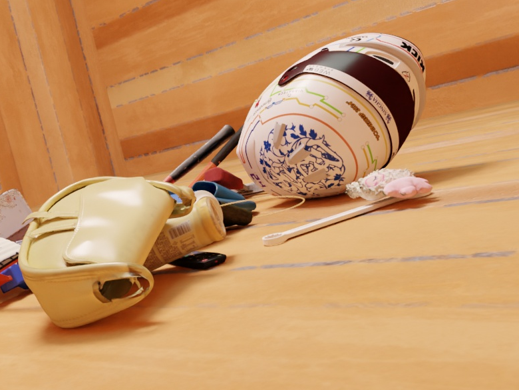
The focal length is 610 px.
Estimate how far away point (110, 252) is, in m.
0.63
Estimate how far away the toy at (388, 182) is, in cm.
83.4
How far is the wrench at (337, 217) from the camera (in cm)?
82.5
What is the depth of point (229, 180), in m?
1.18
